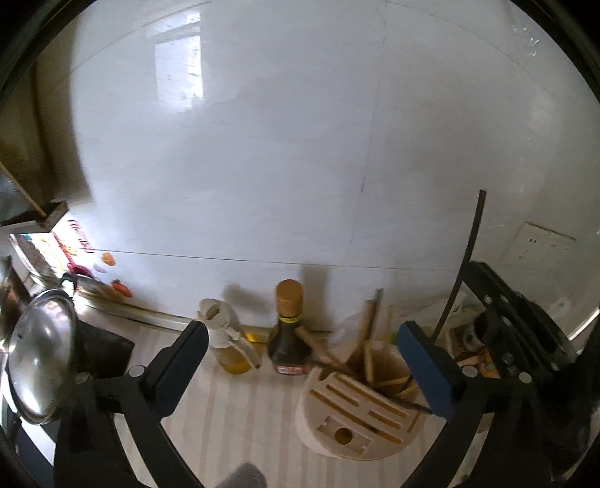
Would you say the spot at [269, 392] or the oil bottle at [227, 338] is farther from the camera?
spot at [269, 392]
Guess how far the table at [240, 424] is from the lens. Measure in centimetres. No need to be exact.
31
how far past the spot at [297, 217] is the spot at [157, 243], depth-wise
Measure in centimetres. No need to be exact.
4
